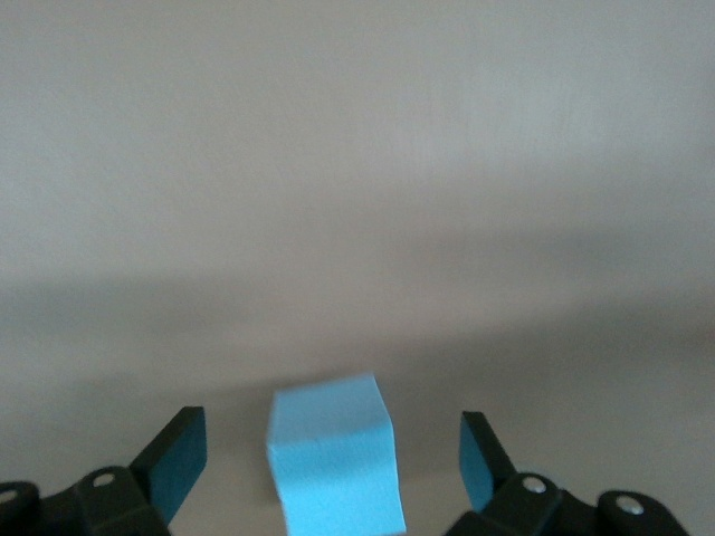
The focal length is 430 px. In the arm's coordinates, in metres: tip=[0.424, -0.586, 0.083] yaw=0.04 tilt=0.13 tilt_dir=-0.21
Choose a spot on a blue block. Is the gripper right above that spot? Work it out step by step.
Blue block: at (333, 458)
Spot straight below the gripper: (325, 372)
Gap right in the image ≈ 0.001 m
Gap up in the image ≈ -0.020 m
Image right, in the arm's axes = (cos(yaw), sin(yaw)) = (cos(0.04), sin(0.04)) = (0.999, 0.040)
Image up, in the arm's axes = (-sin(yaw), cos(yaw)) = (-0.040, 0.999)
Move = gap right × image right + gap up × image up = 0.001 × (0.999, 0.040) + (-0.020) × (-0.040, 0.999) = (0.002, -0.020) m
New position = tip + move = (0.424, -0.586) + (0.002, -0.020) = (0.426, -0.606) m
Length of the move = √(0.002² + (-0.020)²) = 0.02010 m
Lined up (within 0.02 m)? 0.02010 ≥ 0.02, so no
